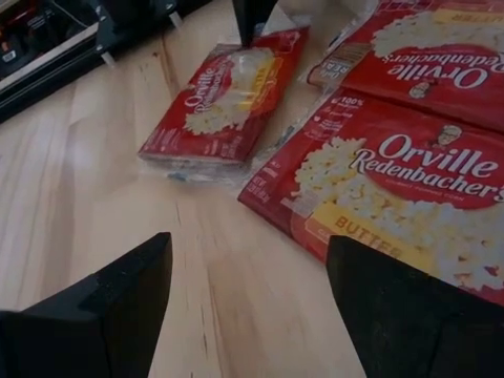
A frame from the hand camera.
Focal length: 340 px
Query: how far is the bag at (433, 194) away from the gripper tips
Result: 10.5 cm.
